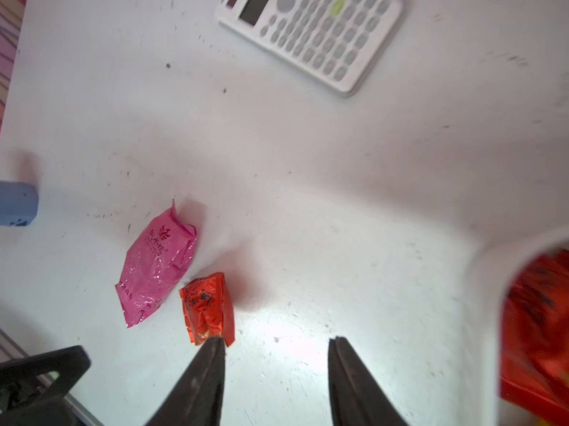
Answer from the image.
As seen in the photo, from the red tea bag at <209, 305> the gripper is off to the right.
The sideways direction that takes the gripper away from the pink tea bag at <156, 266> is right.
